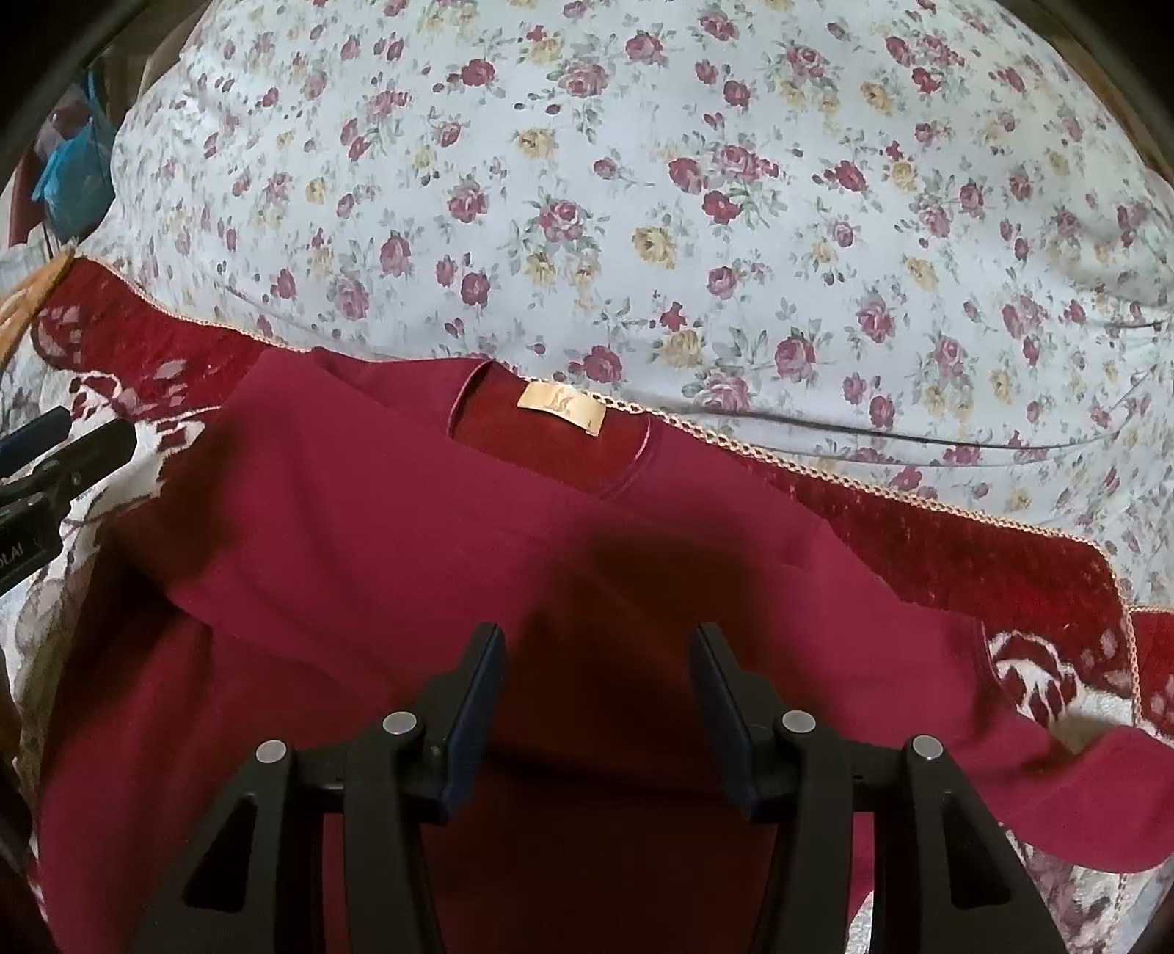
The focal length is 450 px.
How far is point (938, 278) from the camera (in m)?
0.200
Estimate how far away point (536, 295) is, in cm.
24.4
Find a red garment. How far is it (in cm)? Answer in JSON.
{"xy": [328, 548], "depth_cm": 14.4}
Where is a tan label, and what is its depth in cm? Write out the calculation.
Position in the image: (564, 402)
Edge pixels: (525, 389), (602, 419)
Apparent size = sqrt((602 - 525)**2 + (419 - 389)**2) = 83 px
Physical size ~ 4.8 cm
Distance = focal length * physical size / apparent size = 450 * 4.8 / 83 = 26.0 cm
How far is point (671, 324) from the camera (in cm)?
23.8
